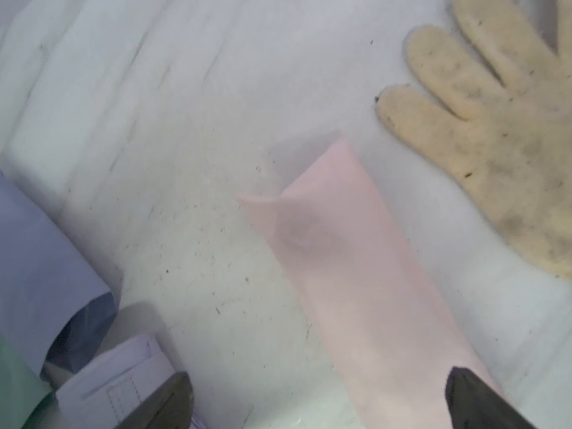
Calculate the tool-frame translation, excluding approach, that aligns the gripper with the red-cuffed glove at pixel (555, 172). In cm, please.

Shift 12.3 cm to the right and 4.4 cm up.

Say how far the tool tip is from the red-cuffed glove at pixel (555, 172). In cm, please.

I'd put it at 15.5 cm.

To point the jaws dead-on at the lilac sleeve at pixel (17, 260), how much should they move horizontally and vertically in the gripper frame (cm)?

To line the gripper up with the lilac sleeve at pixel (17, 260) in its own frame, it should move 22.6 cm to the left and 3.0 cm down.

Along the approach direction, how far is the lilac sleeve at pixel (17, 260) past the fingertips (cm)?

The lilac sleeve at pixel (17, 260): 11.5 cm.

